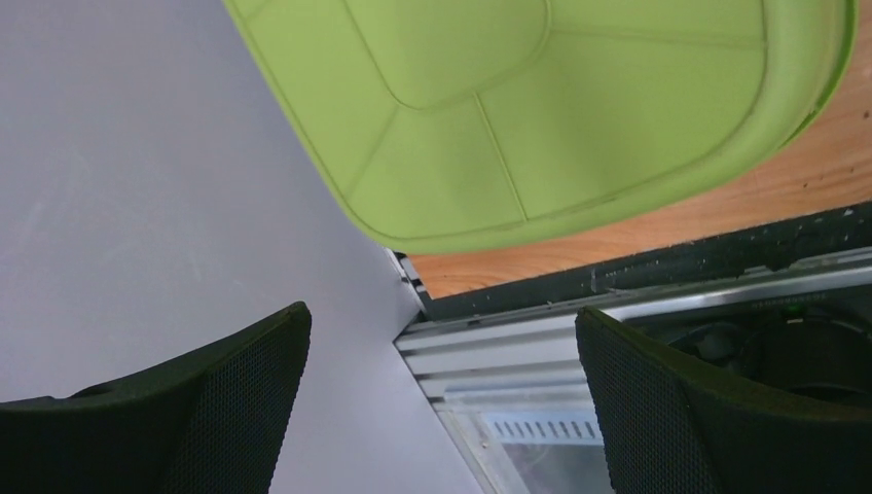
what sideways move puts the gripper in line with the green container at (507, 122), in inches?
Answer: right 1.1 in
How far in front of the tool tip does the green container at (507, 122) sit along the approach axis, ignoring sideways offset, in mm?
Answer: 88 mm
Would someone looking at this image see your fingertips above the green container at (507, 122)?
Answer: no
